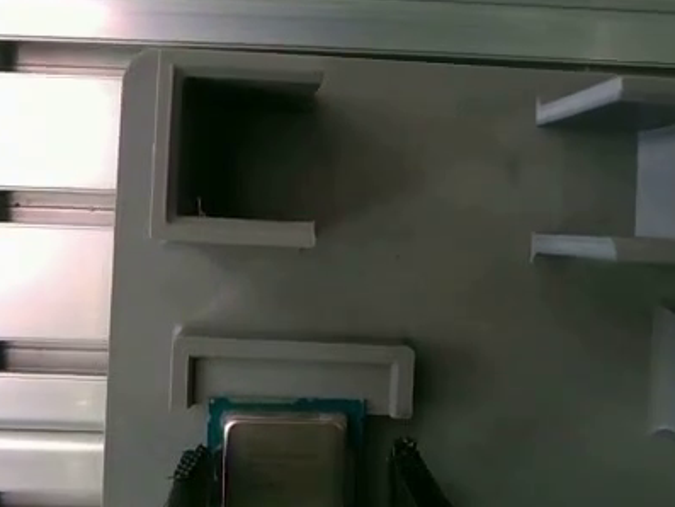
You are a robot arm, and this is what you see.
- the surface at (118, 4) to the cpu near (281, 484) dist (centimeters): 12.9
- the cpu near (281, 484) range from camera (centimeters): 16.2
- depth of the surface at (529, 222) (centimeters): 18.1
